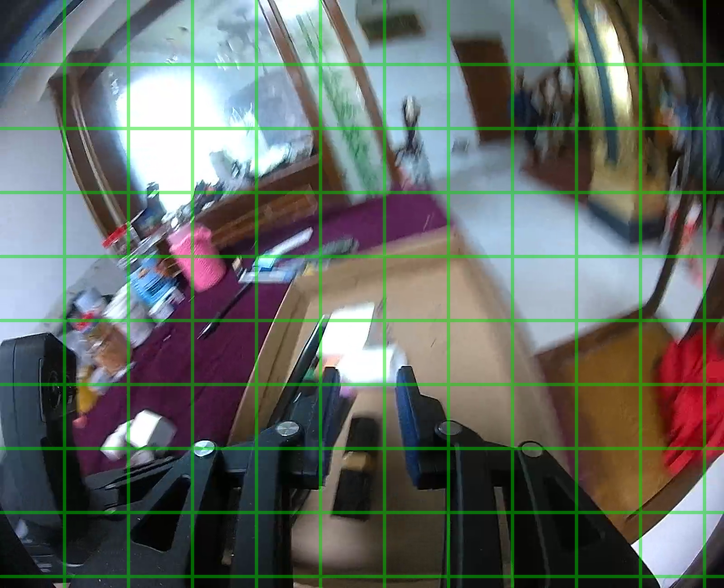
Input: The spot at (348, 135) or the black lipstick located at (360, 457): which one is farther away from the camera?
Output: The spot at (348, 135).
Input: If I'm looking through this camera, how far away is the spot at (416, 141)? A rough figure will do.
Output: 2.7 metres.
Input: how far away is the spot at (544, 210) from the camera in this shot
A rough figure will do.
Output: 1.8 metres.
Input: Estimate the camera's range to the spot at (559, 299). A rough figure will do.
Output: 1.1 metres.
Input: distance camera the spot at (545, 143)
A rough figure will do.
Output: 2.3 metres.
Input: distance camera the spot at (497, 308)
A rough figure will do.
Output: 0.2 metres.
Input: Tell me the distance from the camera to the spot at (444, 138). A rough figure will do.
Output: 3.8 metres.
